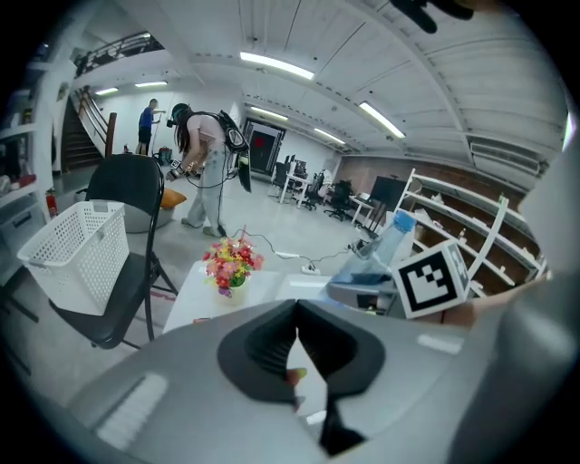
Operator: Camera distance of point [346, 228]?
Robot: 3.40 m
Operator: Please determine how far apart point [331, 160] and point [346, 228] are.
Robot: 3.62 m
Operator: Identify the one closer to the camera: point [383, 158] or point [331, 160].
Robot: point [383, 158]
